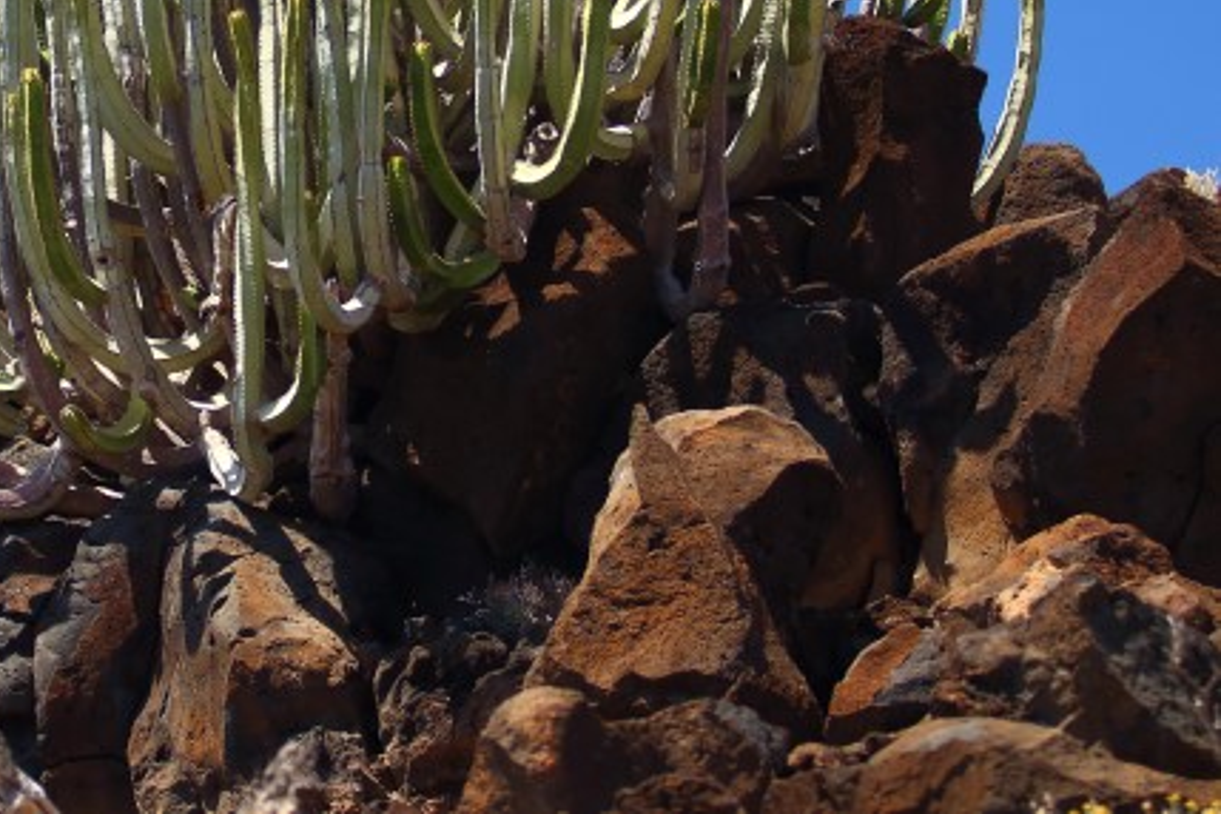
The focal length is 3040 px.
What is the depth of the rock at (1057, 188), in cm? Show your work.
Edges: (996, 214), (1106, 193)
Real size ≈ 37.4 cm
Size in pixels = √((1106 − 996)² + (214 − 193)²) = 112 px
Depth = focal length × real size ÷ size in pixels = 3040 × 37.4 ÷ 112 = 1015.1 cm
